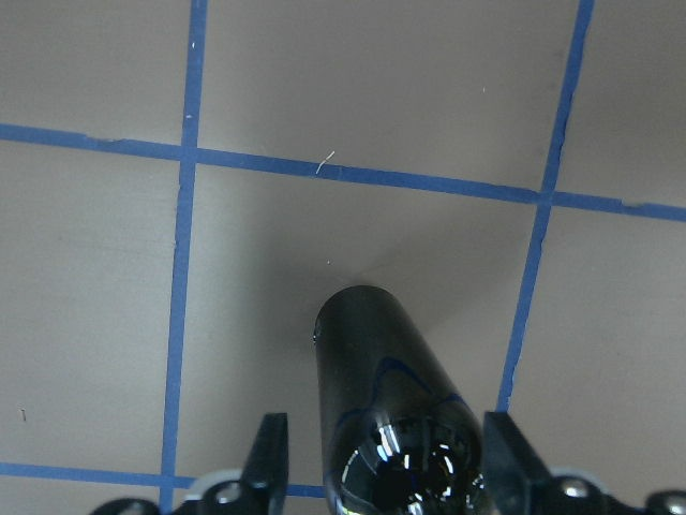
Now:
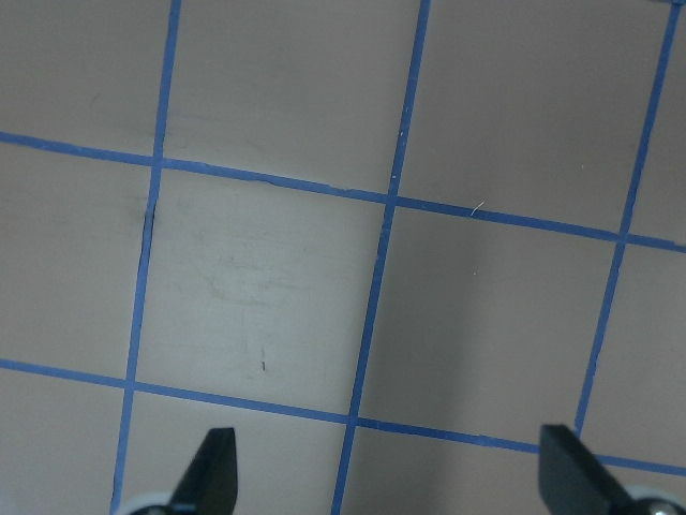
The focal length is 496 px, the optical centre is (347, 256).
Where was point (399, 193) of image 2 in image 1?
[199, 143]
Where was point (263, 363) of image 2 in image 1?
[21, 410]
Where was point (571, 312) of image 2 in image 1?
[475, 311]
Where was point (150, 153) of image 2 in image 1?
out of view
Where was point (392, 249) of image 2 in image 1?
[199, 231]
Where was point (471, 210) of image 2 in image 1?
[315, 166]
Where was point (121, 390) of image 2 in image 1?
out of view
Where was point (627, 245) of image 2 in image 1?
[554, 207]
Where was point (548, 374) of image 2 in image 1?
hidden
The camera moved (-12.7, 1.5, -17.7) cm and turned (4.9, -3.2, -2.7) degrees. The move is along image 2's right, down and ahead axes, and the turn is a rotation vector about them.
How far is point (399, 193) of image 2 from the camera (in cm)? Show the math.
In image 1: (199, 143)
Lens distortion: small
With the camera's turn undone = (199, 143) rotated by (-4.9, 3.2, 2.7) degrees = (235, 182)
Disparity in x = 235 - 399 = -164 px
Pixels from centre = 235 - 347 = -112 px
Depth = (focal length × move right - pixels from centre × move ahead) / disparity = (496 × (-12.7) - (-112) × (-17.7)) / (-164) = (-6299.2 - 1982.4) / (-164) = -8281.6 / (-164) = 50.5 cm
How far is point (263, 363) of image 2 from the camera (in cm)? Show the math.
In image 1: (21, 410)
Lens distortion: small
With the camera's turn undone = (21, 410) rotated by (-4.9, 3.2, 2.7) degrees = (43, 436)
Disparity in x = 43 - 263 = -220 px
Pixels from centre = 43 - 347 = -304 px
Depth = (focal length × move right - pixels from centre × move ahead) / disparity = (496 × (-12.7) - (-304) × (-17.7)) / (-220) = (-6299.2 - 5380.8) / (-220) = -11680 / (-220) = 53.1 cm
